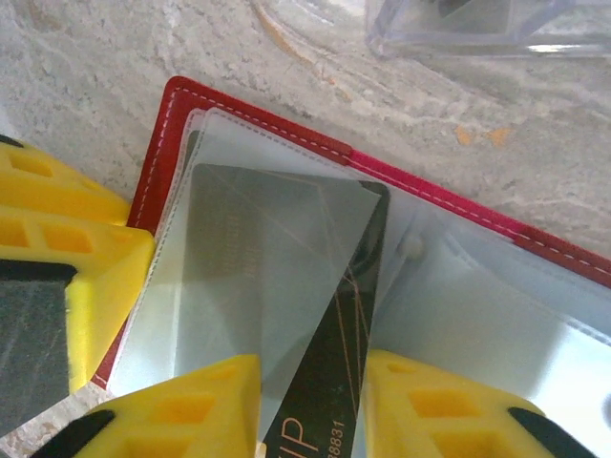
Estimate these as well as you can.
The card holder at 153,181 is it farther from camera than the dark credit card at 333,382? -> Yes
